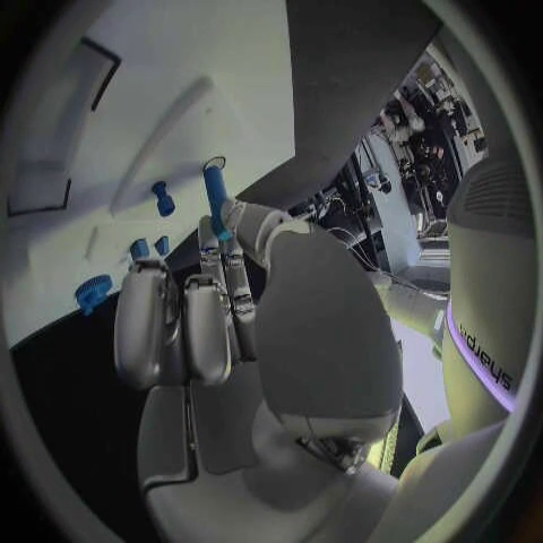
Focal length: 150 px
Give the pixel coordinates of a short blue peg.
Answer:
column 164, row 200
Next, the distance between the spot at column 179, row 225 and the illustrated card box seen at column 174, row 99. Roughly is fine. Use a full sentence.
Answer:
This image doesn't seem to have an illustrated card box in it.
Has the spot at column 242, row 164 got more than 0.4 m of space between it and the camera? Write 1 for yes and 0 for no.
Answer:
0
